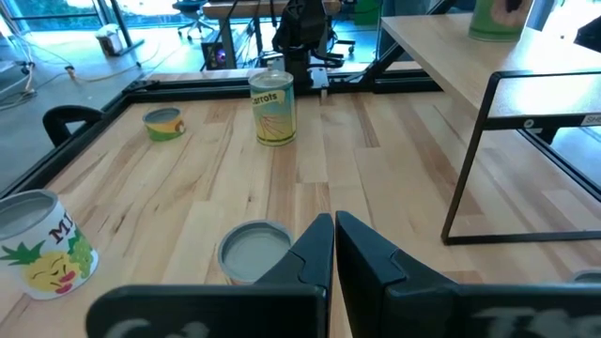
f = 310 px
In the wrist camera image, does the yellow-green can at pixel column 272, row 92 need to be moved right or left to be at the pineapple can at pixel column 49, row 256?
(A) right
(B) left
(B)
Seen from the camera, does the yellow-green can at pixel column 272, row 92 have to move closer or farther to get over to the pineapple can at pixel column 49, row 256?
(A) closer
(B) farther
(A)
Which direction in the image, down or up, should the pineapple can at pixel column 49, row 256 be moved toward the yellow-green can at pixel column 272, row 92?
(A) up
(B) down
(A)
